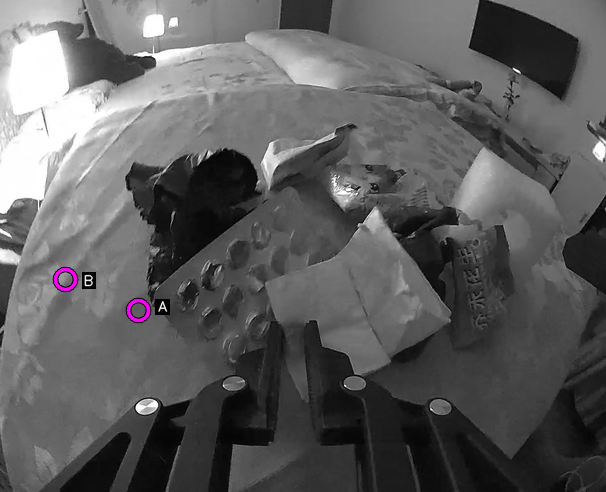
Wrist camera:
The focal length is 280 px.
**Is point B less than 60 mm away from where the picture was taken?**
no

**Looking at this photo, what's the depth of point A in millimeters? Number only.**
124

